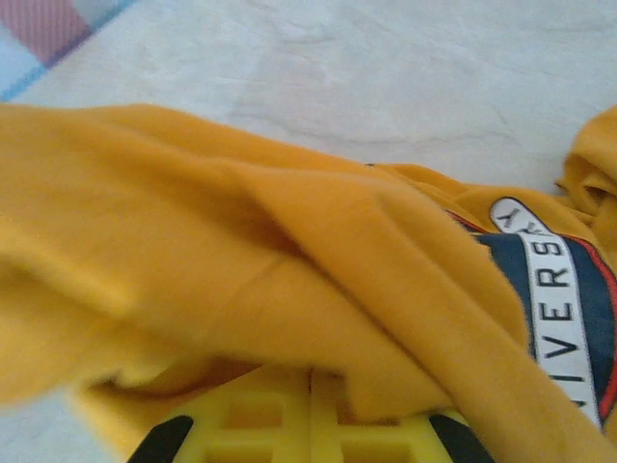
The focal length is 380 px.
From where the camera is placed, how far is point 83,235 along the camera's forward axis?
0.065 meters

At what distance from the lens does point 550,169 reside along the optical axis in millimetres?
259

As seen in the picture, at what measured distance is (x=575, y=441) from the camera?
74 millimetres

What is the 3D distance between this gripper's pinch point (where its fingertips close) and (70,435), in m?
0.245

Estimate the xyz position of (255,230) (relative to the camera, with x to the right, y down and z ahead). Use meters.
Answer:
(-0.009, -0.001, 0.074)

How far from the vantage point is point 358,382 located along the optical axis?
0.215 ft

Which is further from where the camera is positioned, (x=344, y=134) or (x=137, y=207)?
(x=344, y=134)

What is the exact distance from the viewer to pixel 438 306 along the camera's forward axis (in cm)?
6.8

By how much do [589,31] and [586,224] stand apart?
21.3 cm

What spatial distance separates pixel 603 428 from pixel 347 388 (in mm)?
139

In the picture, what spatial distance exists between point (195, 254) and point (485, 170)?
257 millimetres

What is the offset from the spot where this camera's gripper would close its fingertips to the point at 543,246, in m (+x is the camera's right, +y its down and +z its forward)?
(0.108, -0.029, 0.080)

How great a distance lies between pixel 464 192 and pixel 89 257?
0.689 ft

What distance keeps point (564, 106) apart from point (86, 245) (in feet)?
1.085

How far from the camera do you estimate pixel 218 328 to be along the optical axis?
64 mm

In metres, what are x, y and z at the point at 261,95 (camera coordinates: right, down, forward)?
(-0.041, -0.134, 0.368)

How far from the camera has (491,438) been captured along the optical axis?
2.63 inches

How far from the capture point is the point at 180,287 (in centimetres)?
6.4

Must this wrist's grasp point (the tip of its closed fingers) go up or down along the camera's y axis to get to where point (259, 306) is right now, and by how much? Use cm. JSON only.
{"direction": "up", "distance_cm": 2.3}

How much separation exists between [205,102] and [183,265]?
13.96 inches

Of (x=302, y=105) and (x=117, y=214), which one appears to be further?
(x=302, y=105)

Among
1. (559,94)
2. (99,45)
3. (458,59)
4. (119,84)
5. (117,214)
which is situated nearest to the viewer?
(117,214)

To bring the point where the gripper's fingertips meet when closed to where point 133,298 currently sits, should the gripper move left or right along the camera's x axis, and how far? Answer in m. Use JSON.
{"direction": "left", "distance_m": 0.030}

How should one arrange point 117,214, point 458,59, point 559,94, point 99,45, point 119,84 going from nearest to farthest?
1. point 117,214
2. point 559,94
3. point 458,59
4. point 119,84
5. point 99,45

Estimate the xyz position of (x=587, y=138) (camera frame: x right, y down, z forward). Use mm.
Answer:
(154, -51, 203)

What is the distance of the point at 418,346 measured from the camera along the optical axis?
0.066 m

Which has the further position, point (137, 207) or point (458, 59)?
point (458, 59)
